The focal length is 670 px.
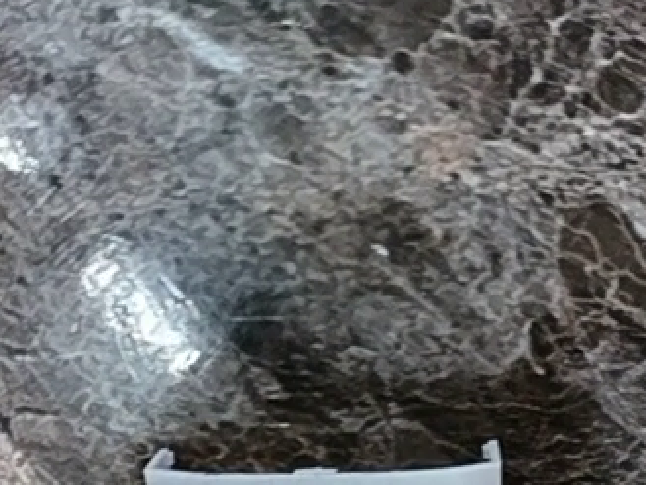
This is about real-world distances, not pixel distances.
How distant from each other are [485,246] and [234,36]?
5.0 centimetres

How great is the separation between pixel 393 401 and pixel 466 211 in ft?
0.103

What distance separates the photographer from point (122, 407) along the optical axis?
0.109 metres

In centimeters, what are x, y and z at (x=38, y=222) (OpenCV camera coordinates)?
(-4.8, -0.3, 10.7)

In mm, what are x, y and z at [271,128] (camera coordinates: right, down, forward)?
(-8, -17, 100)

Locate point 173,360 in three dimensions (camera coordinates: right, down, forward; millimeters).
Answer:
(-24, 19, 106)

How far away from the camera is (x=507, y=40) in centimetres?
9.4

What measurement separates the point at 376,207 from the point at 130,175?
39mm

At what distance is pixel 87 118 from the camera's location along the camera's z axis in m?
0.104

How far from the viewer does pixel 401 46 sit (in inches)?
3.78

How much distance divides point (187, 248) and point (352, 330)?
0.029 m

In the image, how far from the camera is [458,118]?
0.315 feet

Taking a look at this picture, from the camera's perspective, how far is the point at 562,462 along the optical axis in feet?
0.329

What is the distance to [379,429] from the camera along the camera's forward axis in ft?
0.339

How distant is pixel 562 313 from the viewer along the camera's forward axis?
9.7 centimetres

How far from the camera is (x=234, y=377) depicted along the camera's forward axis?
10.5cm

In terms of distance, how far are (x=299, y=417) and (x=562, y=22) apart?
7.3 cm
